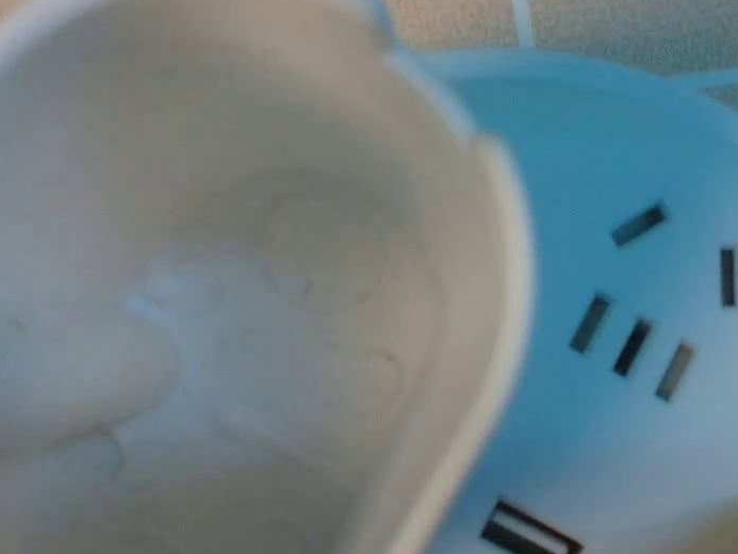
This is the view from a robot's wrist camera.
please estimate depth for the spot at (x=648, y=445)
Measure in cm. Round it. Around 11 centimetres.
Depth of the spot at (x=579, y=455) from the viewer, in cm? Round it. Close to 11 centimetres.
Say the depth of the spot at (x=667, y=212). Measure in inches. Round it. Approximately 5 inches.
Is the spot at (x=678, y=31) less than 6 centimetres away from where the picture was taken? No.
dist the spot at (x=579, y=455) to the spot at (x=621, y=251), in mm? Best guess: 26 millimetres.
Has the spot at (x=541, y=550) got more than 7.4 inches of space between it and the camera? No.
